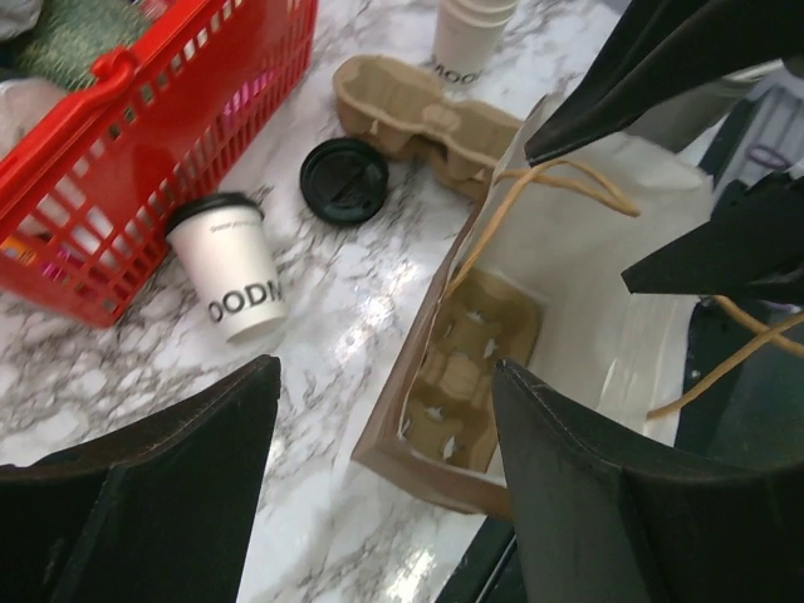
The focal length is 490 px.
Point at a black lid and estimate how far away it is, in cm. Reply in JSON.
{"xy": [344, 175], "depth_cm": 52.4}
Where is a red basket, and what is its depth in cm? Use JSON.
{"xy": [141, 143], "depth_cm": 33.9}
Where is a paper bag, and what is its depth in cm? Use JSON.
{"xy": [609, 348], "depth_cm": 30.0}
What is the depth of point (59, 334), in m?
0.446
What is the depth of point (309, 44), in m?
0.542
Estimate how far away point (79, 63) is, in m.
0.366
